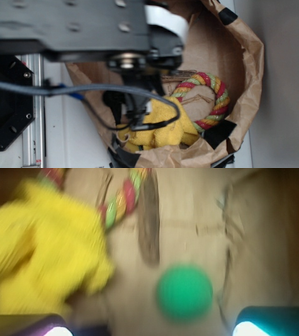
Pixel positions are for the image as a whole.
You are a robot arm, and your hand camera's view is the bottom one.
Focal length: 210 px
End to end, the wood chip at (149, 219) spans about 7.1 centimeters.
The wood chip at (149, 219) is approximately 1.8 centimeters in width.
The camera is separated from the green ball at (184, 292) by 14.3 centimeters.
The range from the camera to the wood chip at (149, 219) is 16.2 centimeters.
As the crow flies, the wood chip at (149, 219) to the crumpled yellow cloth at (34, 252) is 8.6 centimeters.
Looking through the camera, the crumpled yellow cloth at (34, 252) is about 11.1 centimeters away.
